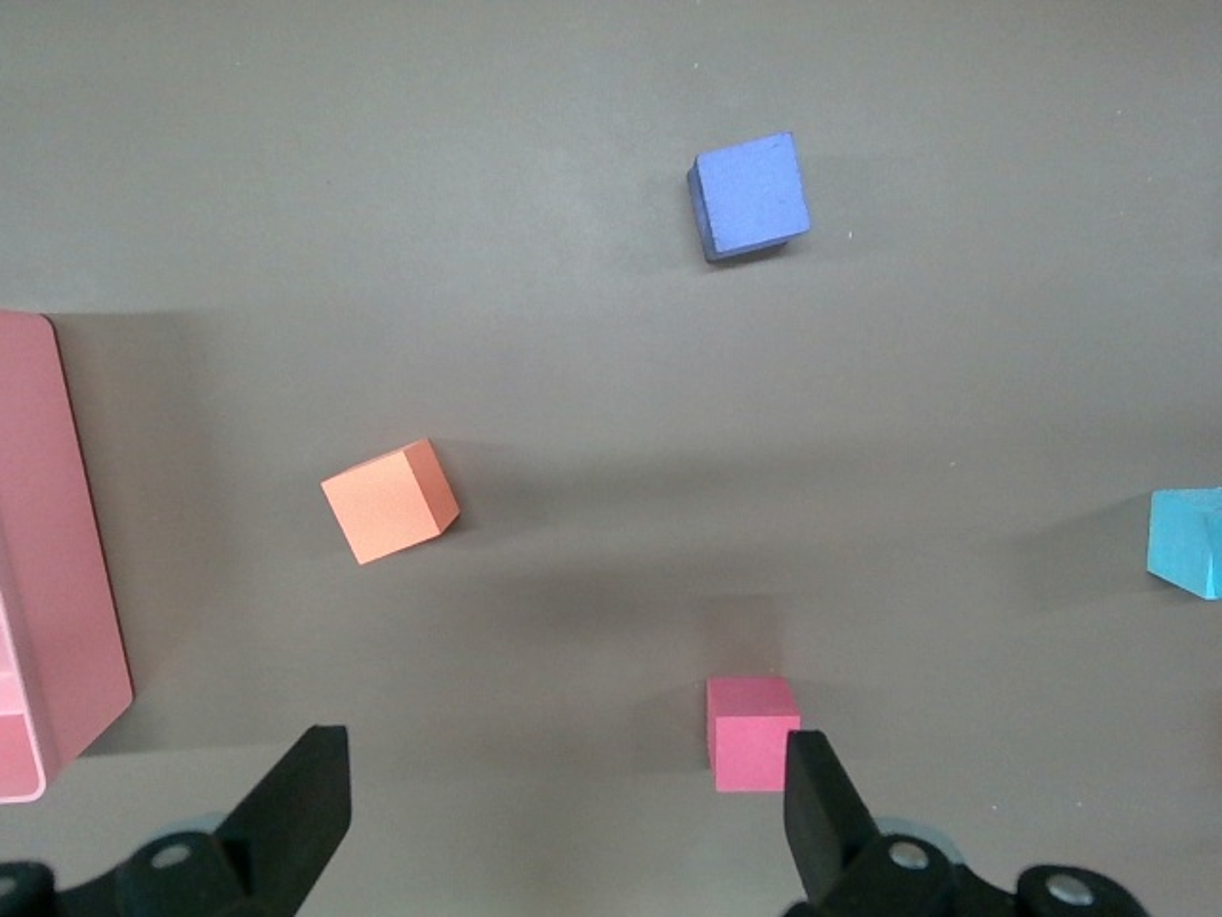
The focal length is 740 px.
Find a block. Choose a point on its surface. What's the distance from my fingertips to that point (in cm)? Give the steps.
Where the fingertips would meet: pixel (570, 746), depth ≈ 16.4 cm
Block: pixel (392, 501), depth ≈ 47.7 cm
Forward = object depth - fingertip depth = 47.7 - 16.4 = 31.3 cm
Right of the fingertips ≈ -13.4 cm
Down from the fingertips ≈ -4.0 cm
Total distance = √(forward² + right² + down²) = √(31.3² + (-13.4)² + (-4.0)²) = 34.3 cm
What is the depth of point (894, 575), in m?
0.552
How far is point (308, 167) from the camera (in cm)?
49.6
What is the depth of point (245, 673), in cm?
56.8
